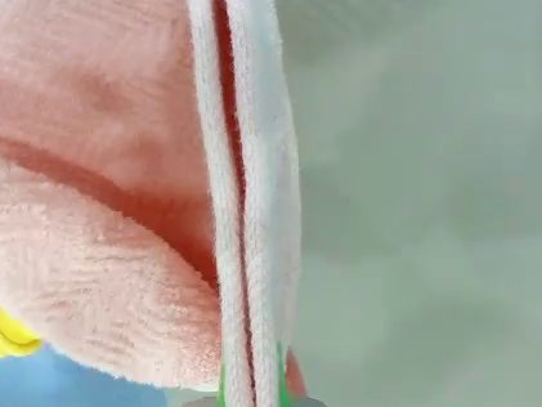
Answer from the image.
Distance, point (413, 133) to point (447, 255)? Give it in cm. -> 13.8 centimetres
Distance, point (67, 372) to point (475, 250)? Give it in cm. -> 184.9 centimetres
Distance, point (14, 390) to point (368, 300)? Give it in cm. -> 212.2 centimetres
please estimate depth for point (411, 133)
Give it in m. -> 0.481 metres
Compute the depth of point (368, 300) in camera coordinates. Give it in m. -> 0.519 metres
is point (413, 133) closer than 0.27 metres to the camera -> No
